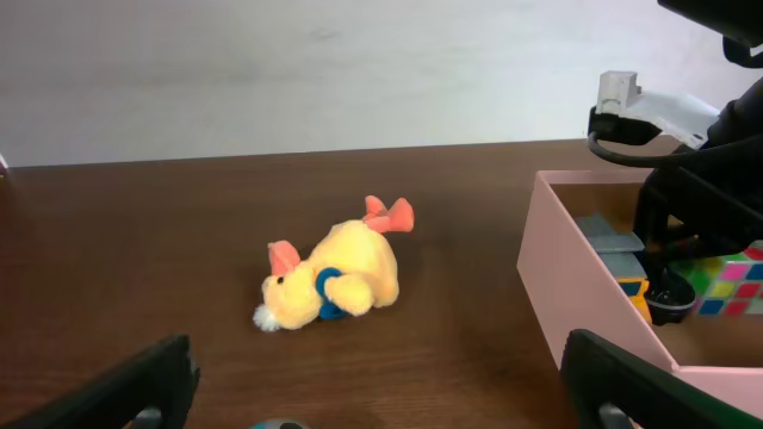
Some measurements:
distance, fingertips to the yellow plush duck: 8.1 inches
